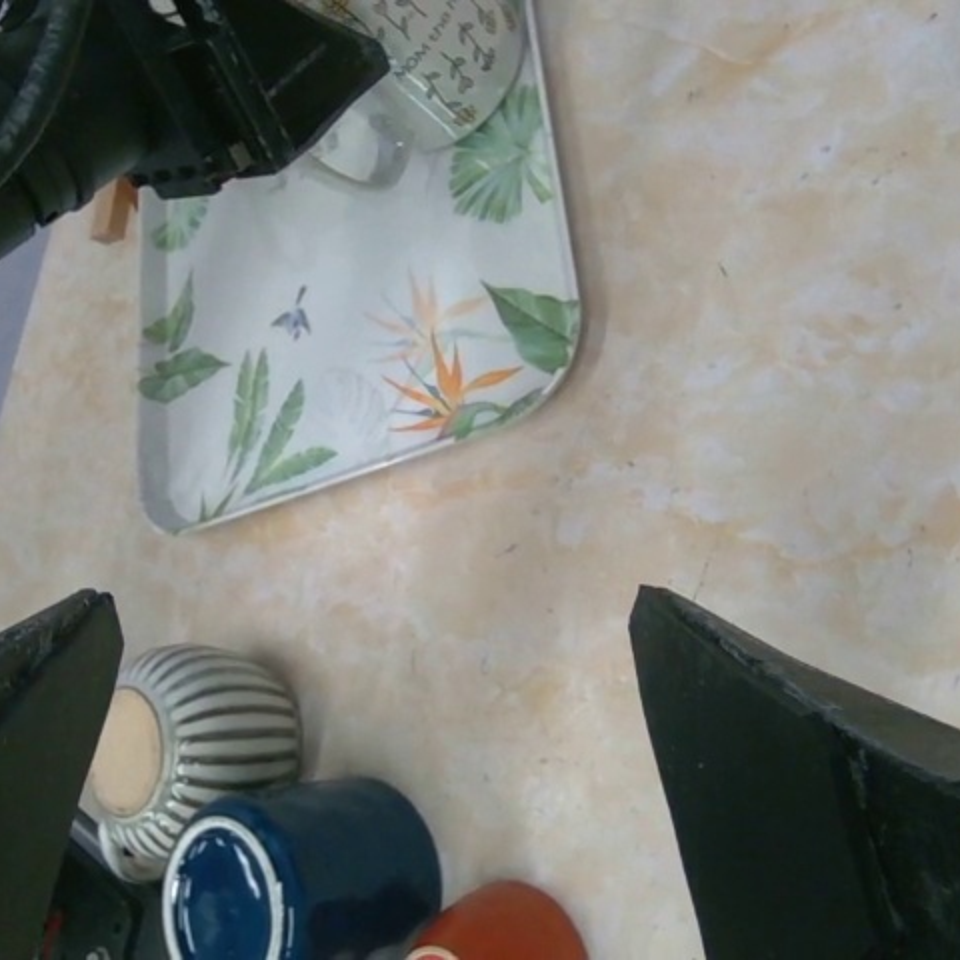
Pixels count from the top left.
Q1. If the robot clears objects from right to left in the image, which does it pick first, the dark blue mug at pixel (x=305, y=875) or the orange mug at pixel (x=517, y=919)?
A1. the orange mug

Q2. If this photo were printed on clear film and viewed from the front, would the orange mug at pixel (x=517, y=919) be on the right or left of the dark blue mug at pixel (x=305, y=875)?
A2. right

